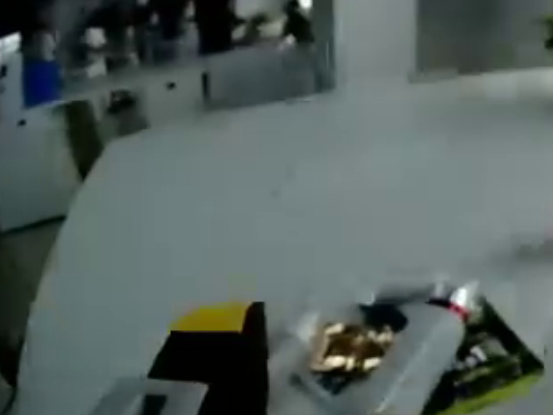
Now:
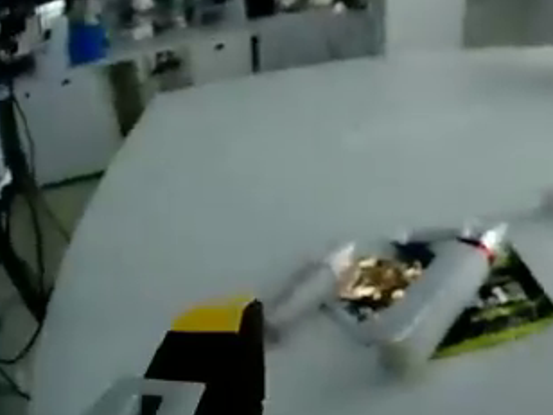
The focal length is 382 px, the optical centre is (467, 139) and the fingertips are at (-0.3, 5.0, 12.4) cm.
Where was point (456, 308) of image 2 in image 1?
[435, 373]
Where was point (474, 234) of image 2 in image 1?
[445, 293]
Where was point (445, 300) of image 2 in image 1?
[423, 365]
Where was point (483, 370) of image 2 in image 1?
out of view
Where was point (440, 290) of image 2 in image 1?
[416, 359]
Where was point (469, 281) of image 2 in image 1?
[445, 343]
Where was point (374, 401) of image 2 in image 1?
out of view
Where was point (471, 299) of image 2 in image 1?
[449, 362]
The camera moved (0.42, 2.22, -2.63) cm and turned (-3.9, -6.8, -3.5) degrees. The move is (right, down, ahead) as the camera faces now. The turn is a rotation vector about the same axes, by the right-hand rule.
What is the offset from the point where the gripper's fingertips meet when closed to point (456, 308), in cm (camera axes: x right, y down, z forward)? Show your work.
Same point in image 1: (435, 373)
Lens distortion: too large to triangulate
Depth by eye ≈ 27.9 cm
Right of the camera ≈ -0.8 cm
Down from the camera ≈ 13.2 cm
From the fingertips = (right, down, depth) - fingertips = (-0.8, 13.2, 27.9) - (-0.3, 5.0, 12.4) = (-0.5, 8.2, 15.5) cm
Would closing now pinch that exact spot? no
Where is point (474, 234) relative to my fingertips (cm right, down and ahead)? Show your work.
Same point in image 1: (445, 293)
Lens distortion: too large to triangulate
Depth by eye ≈ 33.9 cm
Right of the camera ≈ 0.7 cm
Down from the camera ≈ 8.6 cm
From the fingertips = (right, down, depth) - fingertips = (0.7, 8.6, 33.9) - (-0.3, 5.0, 12.4) = (1.0, 3.6, 21.5) cm
Would closing now pinch that exact spot? no
